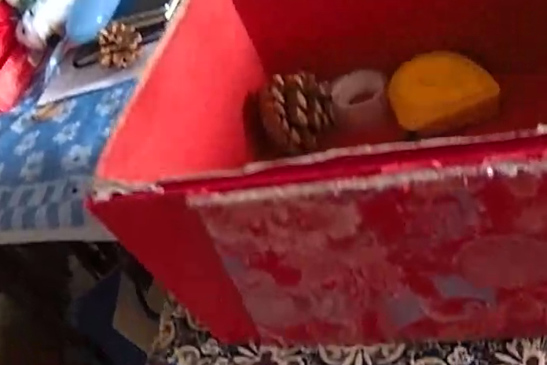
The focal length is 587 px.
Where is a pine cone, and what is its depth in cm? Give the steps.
Pixel: (295, 111)
Edge pixels: (259, 119), (332, 108)
Apparent size = sqrt((332 - 259)**2 + (119 - 108)**2) = 74 px
True size ~ 4.4 cm
Distance = focal length * true size / apparent size = 587 * 4.4 / 74 = 34.9 cm
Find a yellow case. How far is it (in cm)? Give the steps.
Pixel: (441, 91)
Edge pixels: (389, 105), (494, 79)
Apparent size = sqrt((494 - 389)**2 + (105 - 79)**2) = 108 px
True size ~ 6.5 cm
Distance = focal length * true size / apparent size = 587 * 6.5 / 108 = 35.3 cm
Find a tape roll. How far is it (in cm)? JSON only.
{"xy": [362, 99], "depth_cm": 37.3}
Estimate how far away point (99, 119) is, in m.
0.505
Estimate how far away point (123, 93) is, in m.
0.514
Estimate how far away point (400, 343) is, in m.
0.277
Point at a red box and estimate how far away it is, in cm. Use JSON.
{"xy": [476, 252], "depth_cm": 20.4}
